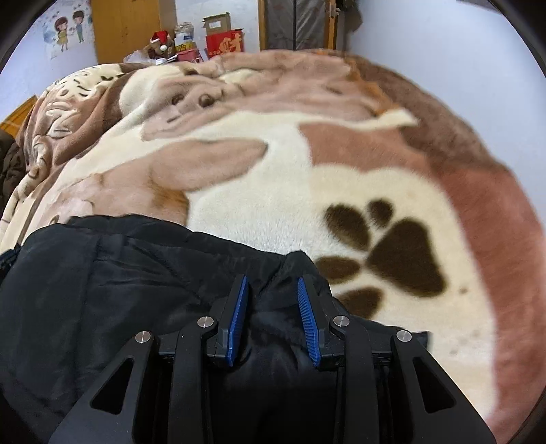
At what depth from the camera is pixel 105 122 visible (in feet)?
1.142

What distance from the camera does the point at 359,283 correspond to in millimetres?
143

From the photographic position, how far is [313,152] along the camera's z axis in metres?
0.222

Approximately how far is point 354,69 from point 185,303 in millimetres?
596

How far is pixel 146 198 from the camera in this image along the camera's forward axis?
204mm

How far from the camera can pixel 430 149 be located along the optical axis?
20.4 centimetres

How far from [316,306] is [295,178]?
0.143 meters

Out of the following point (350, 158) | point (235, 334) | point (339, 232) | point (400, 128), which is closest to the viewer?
point (235, 334)

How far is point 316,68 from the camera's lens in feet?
1.355

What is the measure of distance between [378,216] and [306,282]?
0.110m

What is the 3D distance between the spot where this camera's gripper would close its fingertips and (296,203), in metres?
0.085

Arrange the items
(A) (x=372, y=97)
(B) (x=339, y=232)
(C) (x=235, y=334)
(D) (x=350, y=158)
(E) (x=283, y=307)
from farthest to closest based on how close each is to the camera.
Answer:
(A) (x=372, y=97)
(D) (x=350, y=158)
(B) (x=339, y=232)
(E) (x=283, y=307)
(C) (x=235, y=334)

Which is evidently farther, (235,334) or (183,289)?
(183,289)

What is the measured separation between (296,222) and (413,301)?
11.5cm

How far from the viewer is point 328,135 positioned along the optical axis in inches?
9.44

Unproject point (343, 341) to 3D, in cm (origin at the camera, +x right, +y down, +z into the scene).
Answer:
(2.7, 4.1, 6.7)

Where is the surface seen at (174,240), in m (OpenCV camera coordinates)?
(-0.073, 0.008, 0.146)

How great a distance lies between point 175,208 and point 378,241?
0.623 ft

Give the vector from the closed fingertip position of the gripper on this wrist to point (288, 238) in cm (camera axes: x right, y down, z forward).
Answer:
(1.2, -3.0, 3.9)

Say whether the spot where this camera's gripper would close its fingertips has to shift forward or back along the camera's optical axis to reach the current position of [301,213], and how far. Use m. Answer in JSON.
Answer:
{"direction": "forward", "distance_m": 0.050}

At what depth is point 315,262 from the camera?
15.6 cm

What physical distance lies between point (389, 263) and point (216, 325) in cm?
13.5

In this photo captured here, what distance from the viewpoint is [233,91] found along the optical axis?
1.188ft

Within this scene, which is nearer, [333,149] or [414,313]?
[414,313]

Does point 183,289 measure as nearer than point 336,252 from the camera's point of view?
Yes

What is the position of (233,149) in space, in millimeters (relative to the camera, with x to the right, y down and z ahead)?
(-45, -97, 236)

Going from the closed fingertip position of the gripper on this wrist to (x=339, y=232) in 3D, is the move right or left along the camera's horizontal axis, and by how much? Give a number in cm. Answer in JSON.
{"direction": "right", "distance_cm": 5.4}
